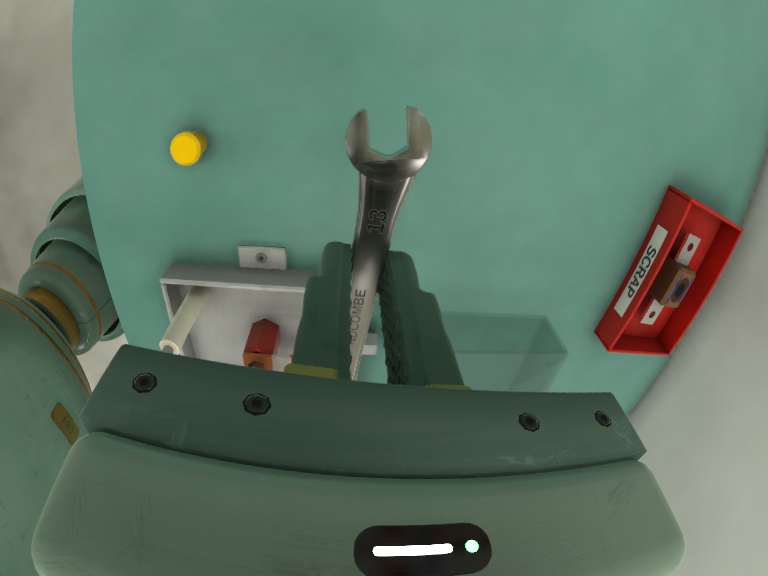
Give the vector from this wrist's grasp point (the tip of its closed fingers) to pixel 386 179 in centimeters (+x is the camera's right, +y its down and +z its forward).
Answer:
(0.9, -3.0, -2.6)

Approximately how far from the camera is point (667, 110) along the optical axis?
0.756 feet

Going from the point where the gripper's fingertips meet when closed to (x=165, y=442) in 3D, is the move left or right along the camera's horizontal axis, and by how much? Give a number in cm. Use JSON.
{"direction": "left", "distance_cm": 2.5}

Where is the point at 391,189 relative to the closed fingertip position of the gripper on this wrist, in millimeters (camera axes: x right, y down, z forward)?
(10, -27, -24)

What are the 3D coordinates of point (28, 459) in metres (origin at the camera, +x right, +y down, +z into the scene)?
(-0.360, 0.174, 0.221)

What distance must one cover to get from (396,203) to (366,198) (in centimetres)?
1.1

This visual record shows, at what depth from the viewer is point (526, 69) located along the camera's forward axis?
8.58 inches

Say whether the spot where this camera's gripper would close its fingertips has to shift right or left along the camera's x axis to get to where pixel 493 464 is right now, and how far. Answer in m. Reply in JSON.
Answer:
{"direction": "right", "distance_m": 0.026}

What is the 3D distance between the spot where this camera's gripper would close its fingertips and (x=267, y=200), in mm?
147

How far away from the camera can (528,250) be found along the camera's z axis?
0.30m

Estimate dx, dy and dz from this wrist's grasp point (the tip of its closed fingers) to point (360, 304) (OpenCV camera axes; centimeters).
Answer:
(-0.2, 1.5, 0.3)

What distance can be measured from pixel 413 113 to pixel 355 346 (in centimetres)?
10.4

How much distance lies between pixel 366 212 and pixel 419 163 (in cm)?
2.6

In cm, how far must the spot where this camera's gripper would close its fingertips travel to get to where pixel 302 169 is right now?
13.5

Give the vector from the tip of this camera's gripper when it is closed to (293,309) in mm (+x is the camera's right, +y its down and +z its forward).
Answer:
(-71, 27, 161)

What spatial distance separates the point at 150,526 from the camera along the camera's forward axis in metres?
0.03

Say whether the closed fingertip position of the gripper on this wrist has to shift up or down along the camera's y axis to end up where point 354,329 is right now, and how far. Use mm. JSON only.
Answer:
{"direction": "down", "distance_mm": 27}

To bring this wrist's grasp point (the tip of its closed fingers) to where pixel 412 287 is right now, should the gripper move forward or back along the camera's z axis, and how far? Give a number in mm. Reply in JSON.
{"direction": "back", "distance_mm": 28}

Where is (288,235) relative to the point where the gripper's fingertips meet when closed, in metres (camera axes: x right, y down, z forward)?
(-0.067, -0.033, 0.128)

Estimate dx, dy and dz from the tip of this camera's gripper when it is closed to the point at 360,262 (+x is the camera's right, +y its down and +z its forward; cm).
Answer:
(-0.1, -0.2, -0.8)
